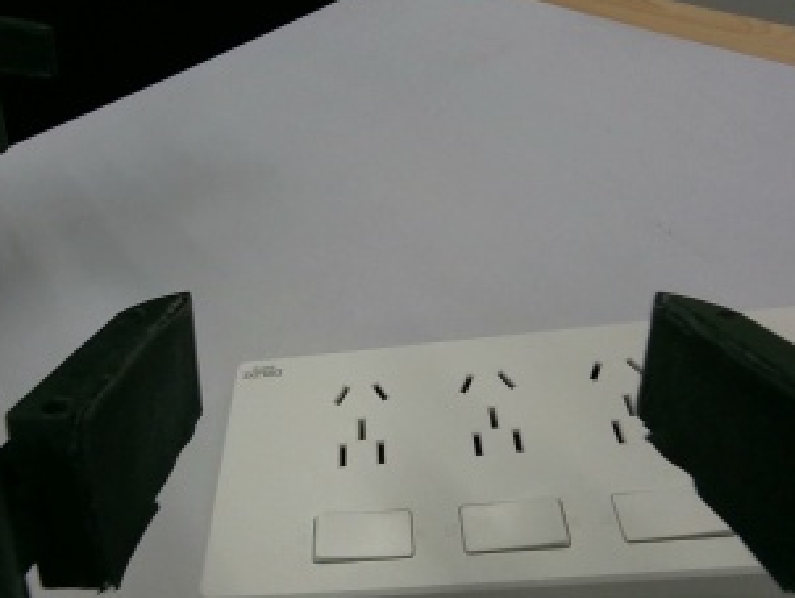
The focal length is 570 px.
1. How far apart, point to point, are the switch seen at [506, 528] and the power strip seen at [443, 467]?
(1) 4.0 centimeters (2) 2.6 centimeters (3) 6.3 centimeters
(2)
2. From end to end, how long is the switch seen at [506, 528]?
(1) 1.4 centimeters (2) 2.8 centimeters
(2)
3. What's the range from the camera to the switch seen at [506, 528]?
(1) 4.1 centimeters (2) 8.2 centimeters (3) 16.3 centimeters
(3)
